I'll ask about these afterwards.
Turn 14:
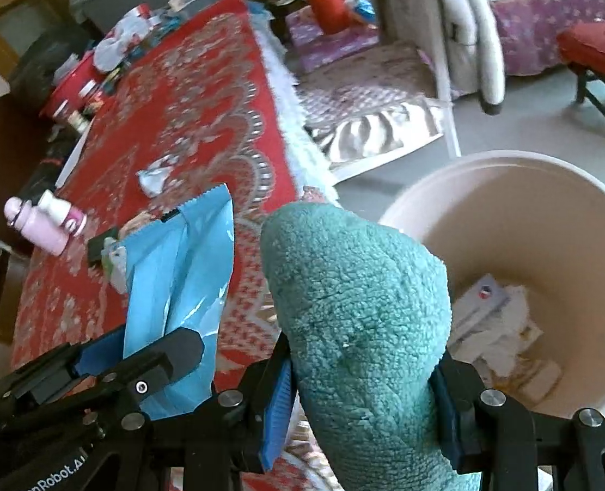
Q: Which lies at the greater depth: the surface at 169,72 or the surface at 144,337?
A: the surface at 169,72
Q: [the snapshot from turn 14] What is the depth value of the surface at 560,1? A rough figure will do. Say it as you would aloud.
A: seventy-eight centimetres
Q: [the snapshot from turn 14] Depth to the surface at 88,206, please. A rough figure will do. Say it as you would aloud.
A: fifty-nine centimetres
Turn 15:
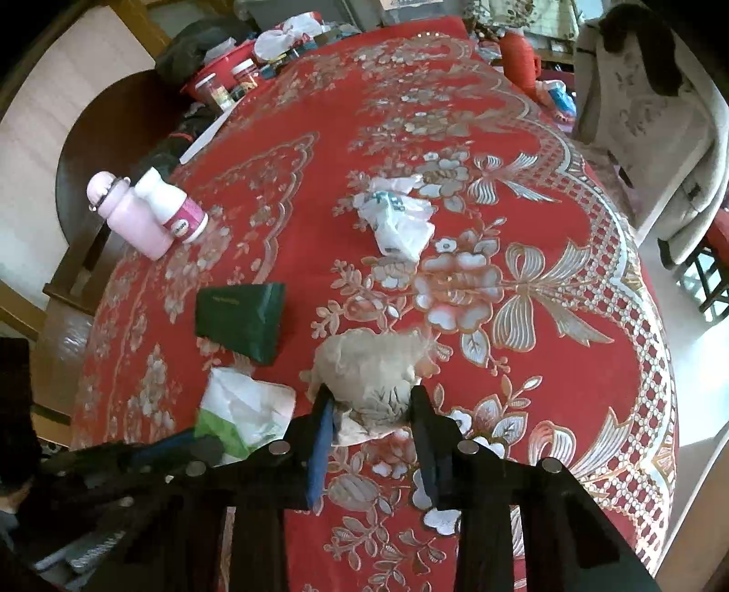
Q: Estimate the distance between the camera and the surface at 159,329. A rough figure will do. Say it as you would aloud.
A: twenty-four centimetres
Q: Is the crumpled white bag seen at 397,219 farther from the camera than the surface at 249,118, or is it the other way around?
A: the surface at 249,118
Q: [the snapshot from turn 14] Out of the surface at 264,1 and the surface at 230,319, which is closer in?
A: the surface at 230,319
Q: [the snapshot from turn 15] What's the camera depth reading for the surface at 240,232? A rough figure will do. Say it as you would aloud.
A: twenty-five centimetres
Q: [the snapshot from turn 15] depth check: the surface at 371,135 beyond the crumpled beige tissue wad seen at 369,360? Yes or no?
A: yes
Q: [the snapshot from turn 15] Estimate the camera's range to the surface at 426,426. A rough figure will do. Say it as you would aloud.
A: nine centimetres
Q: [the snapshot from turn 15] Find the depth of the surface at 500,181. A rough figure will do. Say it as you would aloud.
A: seventeen centimetres
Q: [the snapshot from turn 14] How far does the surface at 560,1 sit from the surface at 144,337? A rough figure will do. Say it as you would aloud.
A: one hundred sixty-three centimetres
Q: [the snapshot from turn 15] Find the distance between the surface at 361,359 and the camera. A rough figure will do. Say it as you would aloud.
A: eleven centimetres
